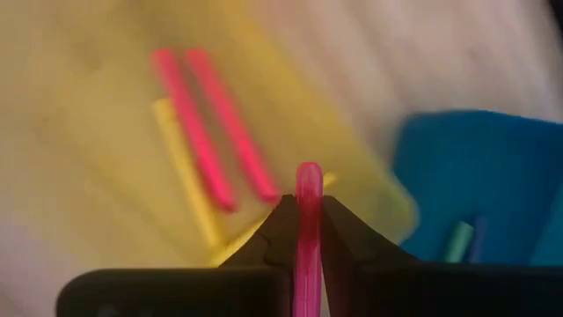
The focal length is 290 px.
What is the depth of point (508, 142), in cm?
25.4
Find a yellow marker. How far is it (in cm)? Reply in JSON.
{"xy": [171, 129], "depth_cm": 22.8}
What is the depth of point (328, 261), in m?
0.082
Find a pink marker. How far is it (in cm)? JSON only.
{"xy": [217, 96], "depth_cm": 22.3}
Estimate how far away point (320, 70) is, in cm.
22.5
